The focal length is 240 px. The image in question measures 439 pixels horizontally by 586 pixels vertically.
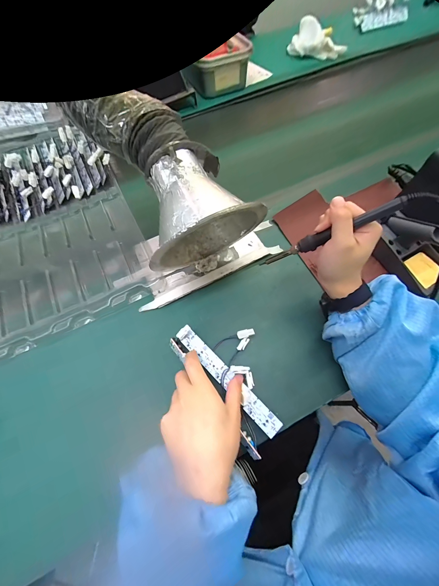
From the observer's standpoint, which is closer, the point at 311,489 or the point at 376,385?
the point at 376,385

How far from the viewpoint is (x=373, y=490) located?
0.31 meters

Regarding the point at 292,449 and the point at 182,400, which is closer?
the point at 182,400

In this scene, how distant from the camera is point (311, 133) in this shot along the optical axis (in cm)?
60.3

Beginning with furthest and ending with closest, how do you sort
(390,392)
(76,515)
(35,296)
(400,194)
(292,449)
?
1. (292,449)
2. (400,194)
3. (35,296)
4. (76,515)
5. (390,392)

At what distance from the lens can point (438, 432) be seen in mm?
268

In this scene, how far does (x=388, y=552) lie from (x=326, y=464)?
0.16m

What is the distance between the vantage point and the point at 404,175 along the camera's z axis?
455 mm

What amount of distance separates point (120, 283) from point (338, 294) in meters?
0.35

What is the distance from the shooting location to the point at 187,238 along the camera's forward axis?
387 mm

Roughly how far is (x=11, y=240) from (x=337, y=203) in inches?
22.89

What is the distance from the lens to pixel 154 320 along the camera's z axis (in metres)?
0.40

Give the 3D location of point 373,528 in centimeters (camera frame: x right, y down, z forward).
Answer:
(17.5, 26.6, 27.0)

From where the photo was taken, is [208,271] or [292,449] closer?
[208,271]

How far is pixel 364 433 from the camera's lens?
0.55 m

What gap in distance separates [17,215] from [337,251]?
613 mm

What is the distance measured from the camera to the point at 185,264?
1.308ft

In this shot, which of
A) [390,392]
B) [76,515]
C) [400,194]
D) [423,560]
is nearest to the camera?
[423,560]

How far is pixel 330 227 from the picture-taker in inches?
11.35

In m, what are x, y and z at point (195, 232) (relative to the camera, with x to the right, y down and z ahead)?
(-0.039, -0.100, 0.395)

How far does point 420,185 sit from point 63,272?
25.51 inches

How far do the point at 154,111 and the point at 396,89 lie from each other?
120.4 cm

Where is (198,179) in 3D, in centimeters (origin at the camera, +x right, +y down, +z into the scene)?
(-2.6, -14.3, 30.2)
